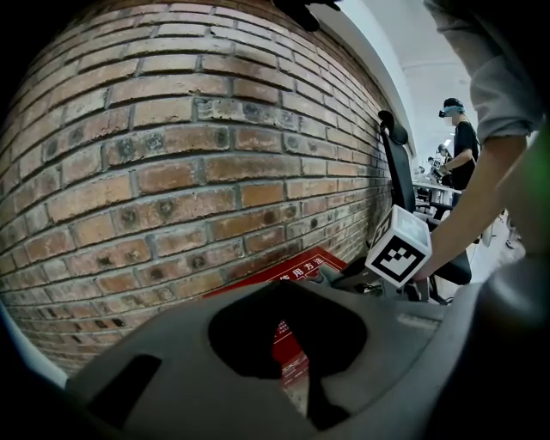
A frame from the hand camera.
Input: Give an estimate of the distance between the box at (301, 265) and the spot at pixel (184, 210). Report lengths in cm. A rough figure will do.
Output: 30 cm
Input: Say which is nearer to the lens: the box at (301, 265) or the spot at pixel (203, 250).
Output: The spot at pixel (203, 250).
Input: From the camera, how far is the spot at pixel (320, 236), in cm? A rough figure will do.
Output: Around 46 cm.
Input: State how much farther from the camera the spot at pixel (306, 186) is than the spot at pixel (233, 296). Report lengths in cm. A rough figure will do.
Output: The gap is 29 cm.
Input: camera to the spot at pixel (184, 210) distance pls
Report lengths in cm. A rough figure will do.
Output: About 21 cm.
Input: Find the depth of the spot at pixel (174, 205). Report lengths in cm. A rough figure will do.
Output: Approximately 20 cm.
Input: Distance of the spot at pixel (174, 205) relative to the spot at pixel (320, 236), in cm? A rough figure will do.
Output: Looks like 44 cm.
Input: Looking at this photo, what's the depth of the spot at pixel (321, 235), in cm? A rough figure will do.
Output: 47 cm or so.
